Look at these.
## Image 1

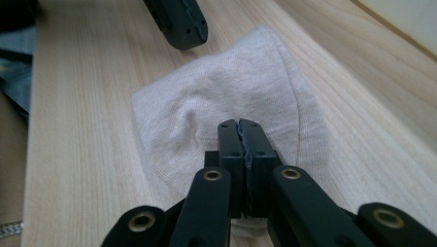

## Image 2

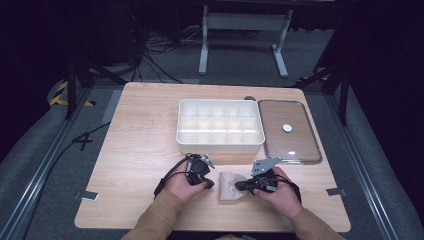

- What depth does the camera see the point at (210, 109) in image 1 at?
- 4.0 inches
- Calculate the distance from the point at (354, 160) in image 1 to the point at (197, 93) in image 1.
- 3.3 inches
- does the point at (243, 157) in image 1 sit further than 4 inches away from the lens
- no
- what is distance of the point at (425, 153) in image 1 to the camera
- 4.2 inches
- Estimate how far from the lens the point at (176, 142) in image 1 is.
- 3.9 inches
